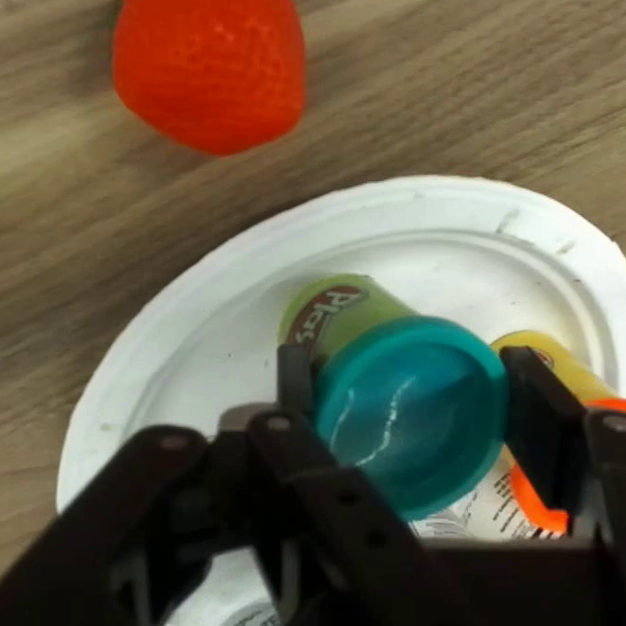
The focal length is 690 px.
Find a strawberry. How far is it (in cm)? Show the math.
Position in the image: (206, 35)
Endpoints: (113, 54), (304, 54)
Apparent span = 304 - 113 = 191 px
Actual span ≈ 4.2 cm
Distance from the camera = focal length · actual span / apparent span = 690 · 4.2 / 191 = 15.2 cm
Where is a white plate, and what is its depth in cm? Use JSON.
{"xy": [472, 246], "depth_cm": 22.0}
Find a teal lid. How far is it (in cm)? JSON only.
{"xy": [410, 417], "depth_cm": 16.4}
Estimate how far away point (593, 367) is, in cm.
25.7
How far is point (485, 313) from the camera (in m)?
0.245
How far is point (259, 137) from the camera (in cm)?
15.5
